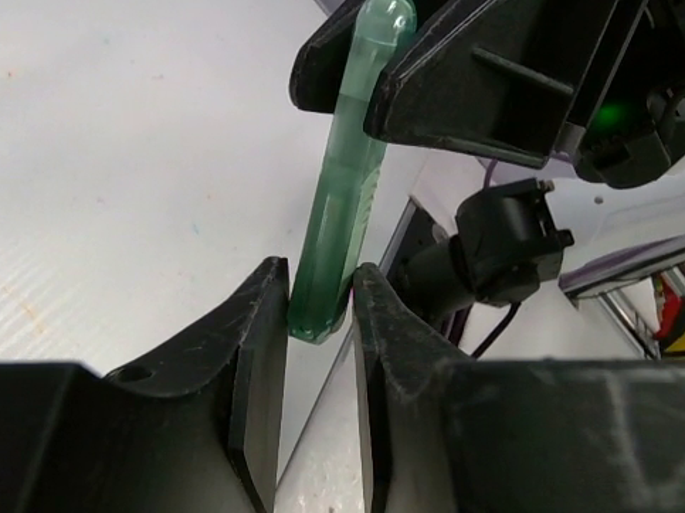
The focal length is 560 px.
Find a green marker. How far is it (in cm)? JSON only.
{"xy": [387, 20], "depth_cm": 11.0}
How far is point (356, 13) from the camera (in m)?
0.119
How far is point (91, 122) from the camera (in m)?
0.354
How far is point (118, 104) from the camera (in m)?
0.376
